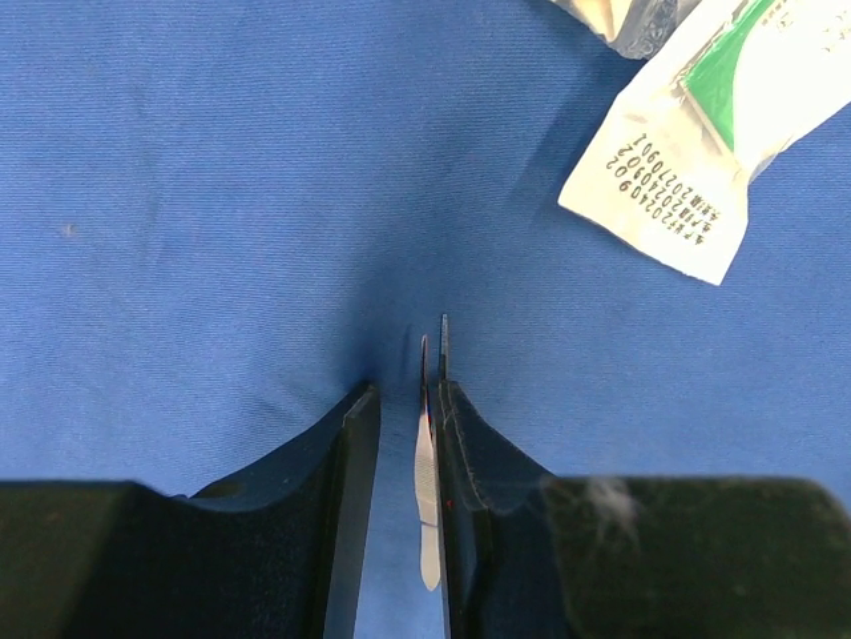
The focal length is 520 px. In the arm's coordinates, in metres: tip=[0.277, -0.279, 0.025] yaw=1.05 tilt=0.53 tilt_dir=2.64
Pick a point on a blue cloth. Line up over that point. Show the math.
Blue cloth: at (255, 192)
Where the gripper would land: (405, 390)
Offset right in the image ≈ -0.035 m
Offset up in the image ≈ 0.056 m
Image right, in the arm's axes = (cos(yaw), sin(yaw)) = (cos(1.05), sin(1.05)) = (0.498, 0.867)
Image up, in the arm's axes = (-sin(yaw), cos(yaw)) = (-0.867, 0.498)
Move = offset right * image right + offset up * image up = -0.035 * (0.498, 0.867) + 0.056 * (-0.867, 0.498) = (-0.066, -0.002) m
Target = tip + move = (0.277, -0.279) + (-0.066, -0.002) = (0.211, -0.281) m
Distance to move = sqrt((-0.066)^2 + (-0.002)^2) = 0.066 m
Already lined up (within 0.02 m)? 0.066 >= 0.02, so no
